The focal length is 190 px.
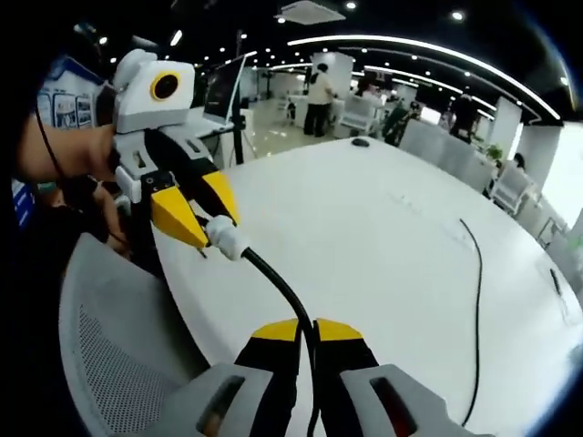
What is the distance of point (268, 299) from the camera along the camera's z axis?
27.4 cm

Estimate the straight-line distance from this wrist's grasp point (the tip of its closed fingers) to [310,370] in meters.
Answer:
0.142

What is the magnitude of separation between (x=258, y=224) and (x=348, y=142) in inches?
29.70

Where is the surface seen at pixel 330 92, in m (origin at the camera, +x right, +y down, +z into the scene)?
(0.567, -2.498, 2.942)

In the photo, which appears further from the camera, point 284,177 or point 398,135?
point 398,135

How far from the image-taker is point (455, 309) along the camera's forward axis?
24.9 cm

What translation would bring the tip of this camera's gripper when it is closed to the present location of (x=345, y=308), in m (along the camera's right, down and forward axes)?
(0.066, 0.063, 0.143)

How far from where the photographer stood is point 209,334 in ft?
0.723

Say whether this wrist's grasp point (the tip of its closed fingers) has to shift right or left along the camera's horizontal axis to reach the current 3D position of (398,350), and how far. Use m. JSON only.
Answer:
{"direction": "right", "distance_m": 0.140}

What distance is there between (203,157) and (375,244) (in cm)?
34.6

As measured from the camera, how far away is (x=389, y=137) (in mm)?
2282

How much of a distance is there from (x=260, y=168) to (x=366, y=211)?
361 millimetres

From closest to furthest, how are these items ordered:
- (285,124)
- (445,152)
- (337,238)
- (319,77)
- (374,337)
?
(374,337), (337,238), (445,152), (319,77), (285,124)

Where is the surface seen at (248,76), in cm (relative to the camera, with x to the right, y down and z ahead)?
(-146.5, -426.0, 409.8)

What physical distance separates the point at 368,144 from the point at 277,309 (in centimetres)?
90.8

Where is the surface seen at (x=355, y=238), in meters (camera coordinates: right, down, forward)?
(0.115, 0.025, 0.385)

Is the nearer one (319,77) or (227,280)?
(227,280)

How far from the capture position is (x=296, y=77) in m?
4.290

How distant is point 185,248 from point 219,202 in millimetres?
270

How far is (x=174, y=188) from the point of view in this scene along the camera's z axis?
0.111m

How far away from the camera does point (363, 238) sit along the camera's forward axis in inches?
15.22

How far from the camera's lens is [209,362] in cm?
18.8

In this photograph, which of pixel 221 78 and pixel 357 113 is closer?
pixel 221 78

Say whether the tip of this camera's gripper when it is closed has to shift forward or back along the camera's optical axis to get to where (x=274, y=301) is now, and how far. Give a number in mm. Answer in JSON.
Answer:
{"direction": "forward", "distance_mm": 147}

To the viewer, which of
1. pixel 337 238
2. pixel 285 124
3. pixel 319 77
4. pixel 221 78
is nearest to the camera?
pixel 337 238

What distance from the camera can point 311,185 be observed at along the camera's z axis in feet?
1.766

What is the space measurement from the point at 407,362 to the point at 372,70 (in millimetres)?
4041
